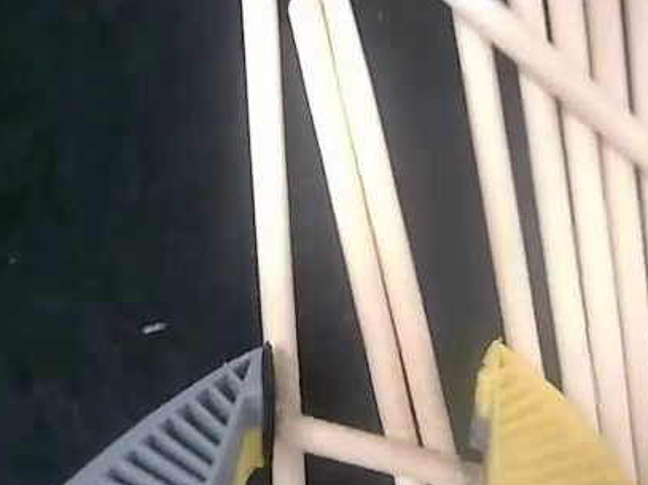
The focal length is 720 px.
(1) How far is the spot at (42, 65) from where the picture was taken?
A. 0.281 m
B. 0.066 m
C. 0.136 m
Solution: C.
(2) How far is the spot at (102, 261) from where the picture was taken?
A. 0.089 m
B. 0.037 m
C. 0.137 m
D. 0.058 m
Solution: C.
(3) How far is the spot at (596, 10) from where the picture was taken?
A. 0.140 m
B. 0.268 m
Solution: A.
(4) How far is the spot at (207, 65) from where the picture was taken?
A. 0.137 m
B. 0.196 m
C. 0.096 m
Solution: A.
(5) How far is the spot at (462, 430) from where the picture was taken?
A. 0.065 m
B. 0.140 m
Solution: B.
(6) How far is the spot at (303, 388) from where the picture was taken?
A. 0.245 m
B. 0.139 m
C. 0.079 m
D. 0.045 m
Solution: B.
